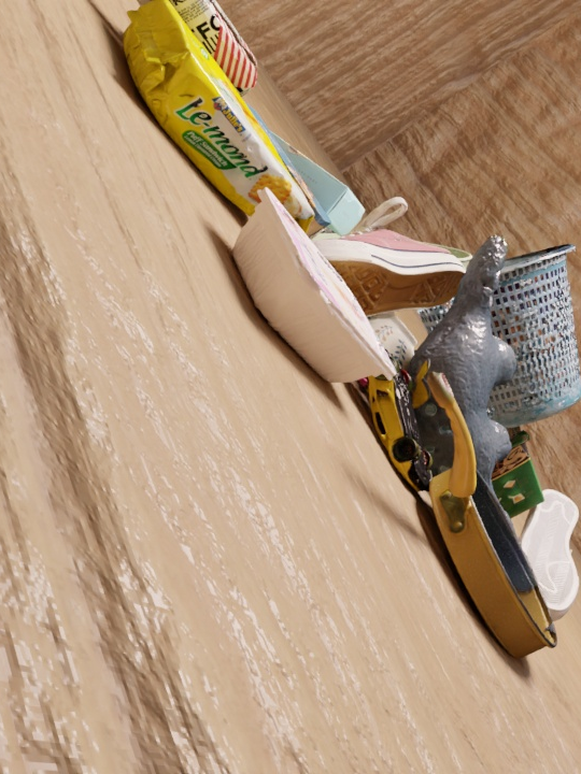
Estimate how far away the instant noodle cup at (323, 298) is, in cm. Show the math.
Edge pixels: (255, 210), (389, 378)
Physical span ~ 18.9 cm
Apparent span = sqrt((389 - 255)**2 + (378 - 210)**2) = 215 px
Focal length ~ 990 px
Distance from the camera = focal length * physical span / apparent span = 990 * 18.9 / 215 = 87.0 cm
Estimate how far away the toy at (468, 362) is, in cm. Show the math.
Edge pixels: (500, 235), (483, 484)
Physical span ~ 26.9 cm
Apparent span = sqrt((500 - 483)**2 + (484 - 235)**2) = 250 px
Distance from the camera = focal length * physical span / apparent span = 990 * 26.9 / 250 = 106.5 cm
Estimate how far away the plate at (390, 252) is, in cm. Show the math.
Edge pixels: (312, 239), (471, 256)
Physical span ~ 20.9 cm
Apparent span = sqrt((471 - 312)**2 + (256 - 239)**2) = 160 px
Distance from the camera = focal length * physical span / apparent span = 990 * 20.9 / 160 = 129.3 cm
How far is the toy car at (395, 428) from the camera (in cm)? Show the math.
Edge pixels: (381, 376), (420, 491)
Physical span ~ 12.0 cm
Apparent span = sqrt((420 - 381)**2 + (491 - 376)**2) = 121 px
Distance from the camera = focal length * physical span / apparent span = 990 * 12.0 / 121 = 98.2 cm
